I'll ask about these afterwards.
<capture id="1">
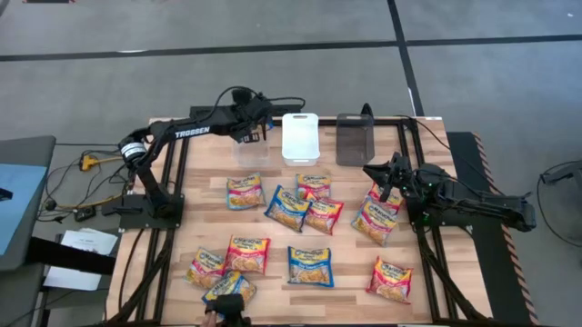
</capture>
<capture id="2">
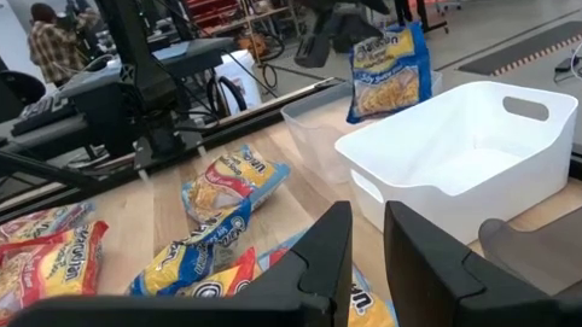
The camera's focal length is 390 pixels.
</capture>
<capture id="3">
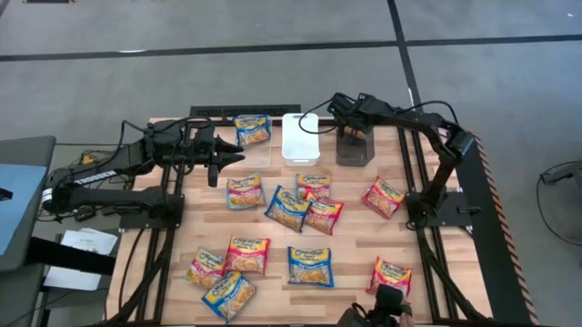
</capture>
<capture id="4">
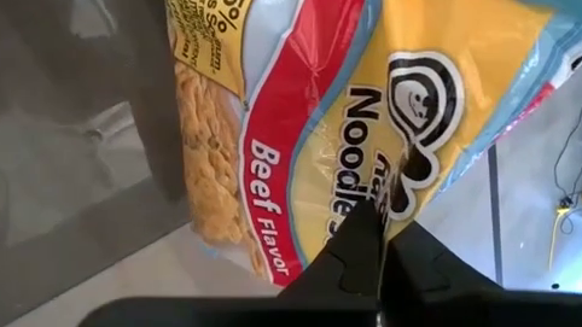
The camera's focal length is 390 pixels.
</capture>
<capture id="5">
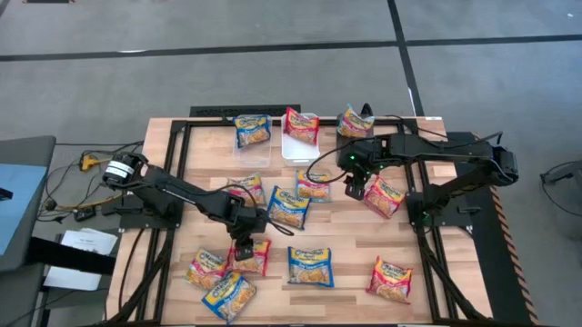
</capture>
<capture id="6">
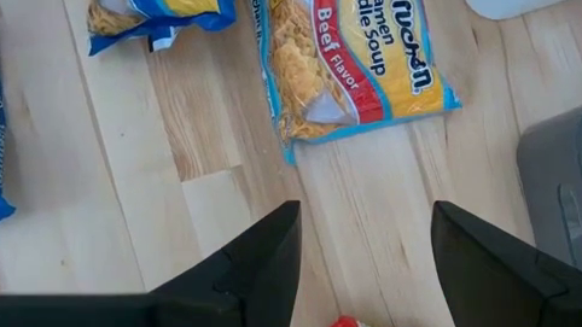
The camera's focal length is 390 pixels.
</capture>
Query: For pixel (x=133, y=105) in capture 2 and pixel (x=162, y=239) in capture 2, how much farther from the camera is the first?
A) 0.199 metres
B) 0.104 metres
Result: A
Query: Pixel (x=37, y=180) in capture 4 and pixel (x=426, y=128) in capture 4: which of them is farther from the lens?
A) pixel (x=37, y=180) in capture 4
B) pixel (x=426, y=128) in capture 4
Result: A
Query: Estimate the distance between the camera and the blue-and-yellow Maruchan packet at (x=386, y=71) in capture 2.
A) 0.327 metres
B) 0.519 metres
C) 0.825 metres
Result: B
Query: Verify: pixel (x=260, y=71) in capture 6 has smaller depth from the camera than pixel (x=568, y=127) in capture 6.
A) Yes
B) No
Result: B
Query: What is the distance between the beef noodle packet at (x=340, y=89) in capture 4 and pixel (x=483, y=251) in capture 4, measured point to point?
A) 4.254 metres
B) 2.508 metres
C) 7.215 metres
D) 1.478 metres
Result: B
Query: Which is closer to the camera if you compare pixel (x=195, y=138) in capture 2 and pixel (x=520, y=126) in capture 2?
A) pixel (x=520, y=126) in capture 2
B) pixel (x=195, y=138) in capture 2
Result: A
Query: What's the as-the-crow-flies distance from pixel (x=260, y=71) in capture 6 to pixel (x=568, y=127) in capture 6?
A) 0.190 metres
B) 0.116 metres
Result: A
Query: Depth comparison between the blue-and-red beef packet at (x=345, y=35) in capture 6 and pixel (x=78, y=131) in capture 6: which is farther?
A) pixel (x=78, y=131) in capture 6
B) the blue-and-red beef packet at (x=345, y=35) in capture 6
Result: A
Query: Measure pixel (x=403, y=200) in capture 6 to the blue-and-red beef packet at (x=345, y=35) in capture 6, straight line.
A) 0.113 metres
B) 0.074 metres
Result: A
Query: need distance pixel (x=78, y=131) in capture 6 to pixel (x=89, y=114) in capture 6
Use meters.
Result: 0.014 metres
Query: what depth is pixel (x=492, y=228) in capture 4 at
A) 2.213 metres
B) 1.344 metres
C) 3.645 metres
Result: A
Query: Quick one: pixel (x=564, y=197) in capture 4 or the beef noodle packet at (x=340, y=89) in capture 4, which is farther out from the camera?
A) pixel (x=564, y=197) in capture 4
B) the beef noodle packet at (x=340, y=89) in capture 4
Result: A
